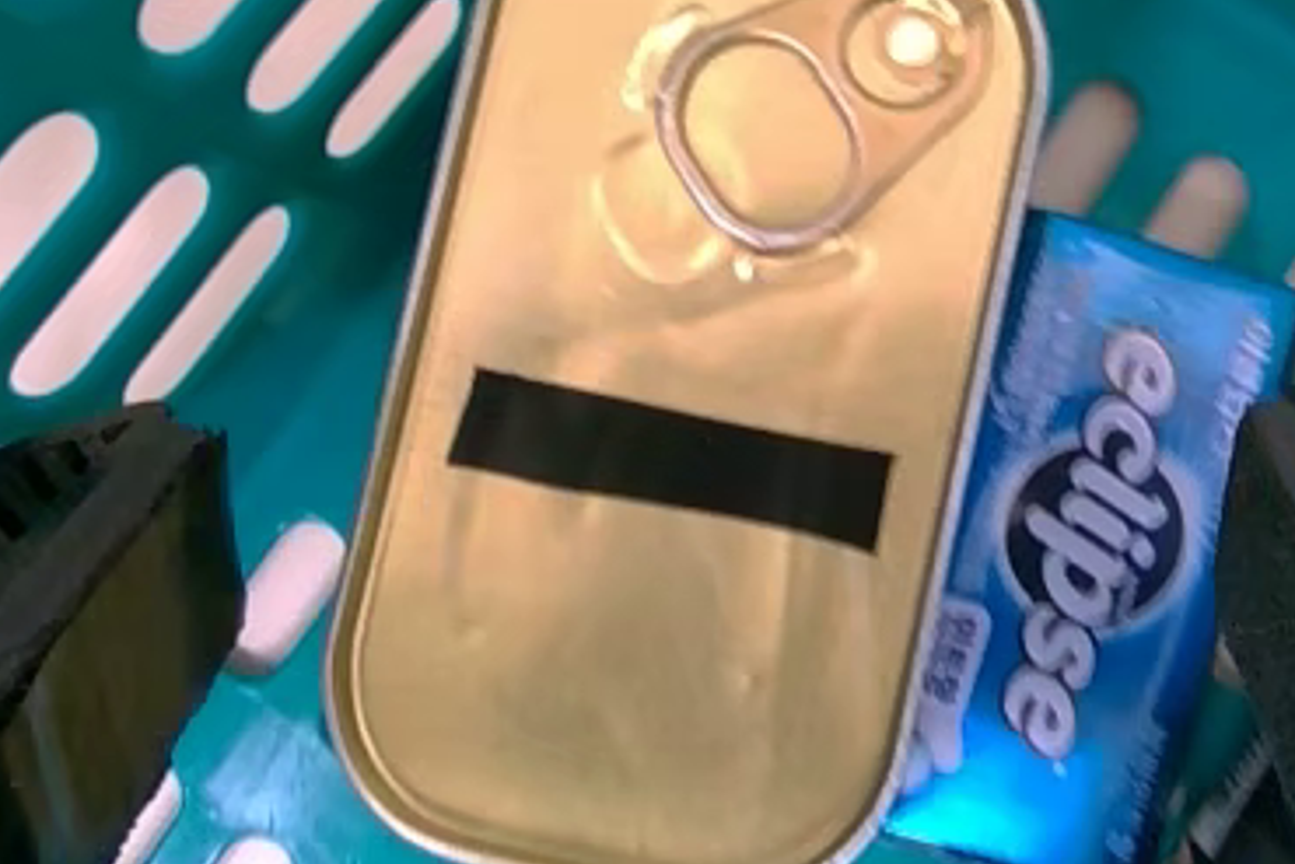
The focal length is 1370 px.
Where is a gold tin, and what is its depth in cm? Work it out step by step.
Location: (694, 348)
Edges: (408, 316), (964, 443)
Apparent size = sqrt((964 - 408)^2 + (443 - 316)^2) = 570 px
Actual size ≈ 5.6 cm
Depth = focal length * actual size / apparent size = 1370 * 5.6 / 570 = 13.5 cm
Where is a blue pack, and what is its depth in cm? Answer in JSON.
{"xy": [1069, 669], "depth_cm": 15.9}
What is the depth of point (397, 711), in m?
0.13
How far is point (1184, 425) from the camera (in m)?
0.16
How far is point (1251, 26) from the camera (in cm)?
18.4
